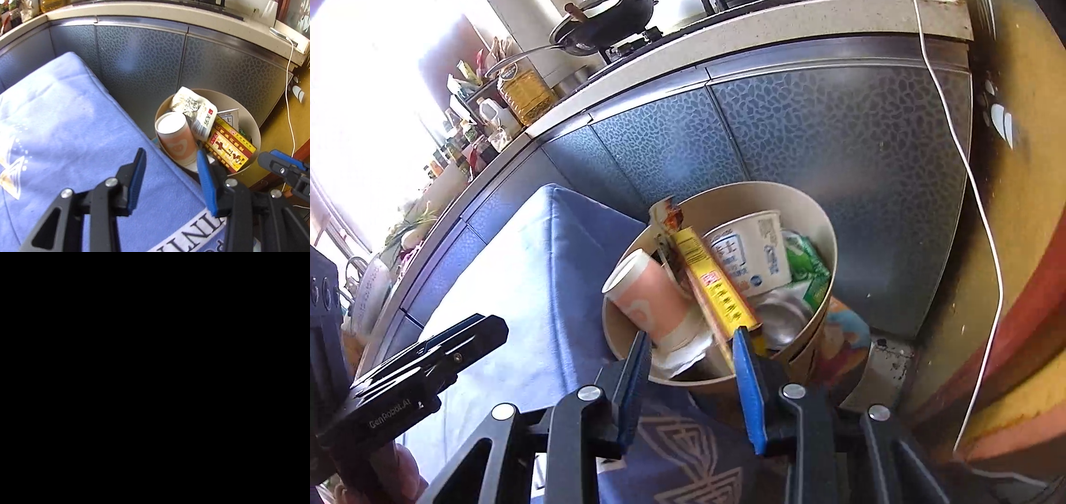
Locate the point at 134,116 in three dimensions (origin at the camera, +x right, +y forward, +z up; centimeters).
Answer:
(-10.4, 80.2, 4.9)

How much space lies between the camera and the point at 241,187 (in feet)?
0.225

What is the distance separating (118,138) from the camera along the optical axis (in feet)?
0.641

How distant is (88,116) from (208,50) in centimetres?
38.5

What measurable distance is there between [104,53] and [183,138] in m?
0.529

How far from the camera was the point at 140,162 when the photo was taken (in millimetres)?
103

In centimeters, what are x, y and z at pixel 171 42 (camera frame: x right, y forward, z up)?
(4.8, 43.7, 26.3)

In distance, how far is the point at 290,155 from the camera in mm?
303

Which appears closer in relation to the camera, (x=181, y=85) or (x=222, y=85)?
(x=222, y=85)

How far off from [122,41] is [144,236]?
576 mm

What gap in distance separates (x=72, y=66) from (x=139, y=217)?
1.072 ft

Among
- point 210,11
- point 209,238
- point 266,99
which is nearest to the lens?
point 209,238

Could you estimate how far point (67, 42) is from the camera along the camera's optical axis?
0.608m

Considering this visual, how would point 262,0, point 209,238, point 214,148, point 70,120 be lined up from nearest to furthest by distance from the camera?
point 209,238, point 70,120, point 214,148, point 262,0

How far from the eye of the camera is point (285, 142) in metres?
0.350

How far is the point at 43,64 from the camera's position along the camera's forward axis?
660 mm

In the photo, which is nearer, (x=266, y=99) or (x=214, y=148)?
(x=214, y=148)

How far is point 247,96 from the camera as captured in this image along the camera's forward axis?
0.449 metres

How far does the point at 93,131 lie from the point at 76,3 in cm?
107.4

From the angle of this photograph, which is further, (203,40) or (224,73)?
(224,73)

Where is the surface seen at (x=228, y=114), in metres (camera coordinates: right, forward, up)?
(0.132, 0.256, 0.020)

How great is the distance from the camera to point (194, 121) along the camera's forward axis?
0.266 metres

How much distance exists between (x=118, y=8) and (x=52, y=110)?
0.401 m
